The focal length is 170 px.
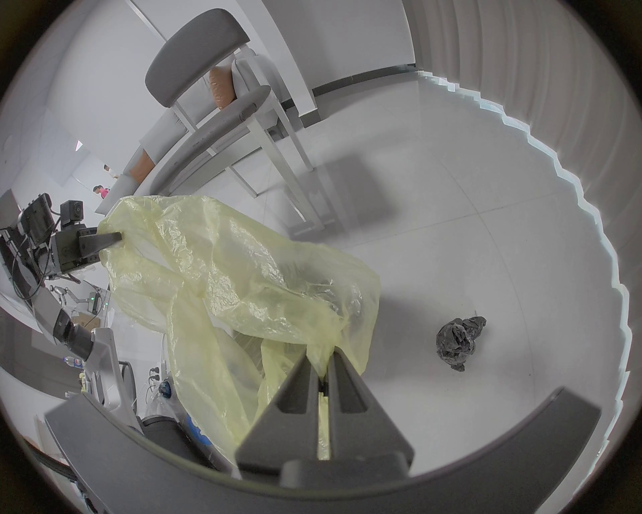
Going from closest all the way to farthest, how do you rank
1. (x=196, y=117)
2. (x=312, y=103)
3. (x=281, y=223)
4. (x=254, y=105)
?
1. (x=254, y=105)
2. (x=281, y=223)
3. (x=312, y=103)
4. (x=196, y=117)

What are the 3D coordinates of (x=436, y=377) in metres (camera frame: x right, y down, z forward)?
(0.278, 0.288, 0.313)

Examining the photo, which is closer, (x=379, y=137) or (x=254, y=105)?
(x=254, y=105)

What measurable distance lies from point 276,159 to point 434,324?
1.802 ft

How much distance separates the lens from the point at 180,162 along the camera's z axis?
289 millimetres

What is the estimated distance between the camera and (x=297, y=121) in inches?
45.48

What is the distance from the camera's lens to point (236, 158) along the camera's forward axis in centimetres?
33.6

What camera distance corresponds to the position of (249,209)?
0.842m

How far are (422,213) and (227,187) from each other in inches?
46.72

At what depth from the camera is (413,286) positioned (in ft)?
1.392

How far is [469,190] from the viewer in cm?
45.7

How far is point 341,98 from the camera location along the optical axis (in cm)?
113.3

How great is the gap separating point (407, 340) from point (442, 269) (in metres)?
0.210

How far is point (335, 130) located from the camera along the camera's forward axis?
892 mm

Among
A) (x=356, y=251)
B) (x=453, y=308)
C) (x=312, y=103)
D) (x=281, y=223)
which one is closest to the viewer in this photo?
(x=453, y=308)

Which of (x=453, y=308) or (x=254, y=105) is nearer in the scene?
(x=254, y=105)

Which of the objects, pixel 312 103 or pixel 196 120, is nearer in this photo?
pixel 312 103

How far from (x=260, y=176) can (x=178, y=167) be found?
0.716 metres

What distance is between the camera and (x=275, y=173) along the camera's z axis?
2.960 feet

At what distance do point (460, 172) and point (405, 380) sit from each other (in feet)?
2.322

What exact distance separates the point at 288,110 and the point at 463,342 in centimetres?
207.5

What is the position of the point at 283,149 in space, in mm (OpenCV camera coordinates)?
(-242, -704, 1004)

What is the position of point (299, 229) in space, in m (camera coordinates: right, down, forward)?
(-0.082, -0.109, 0.654)
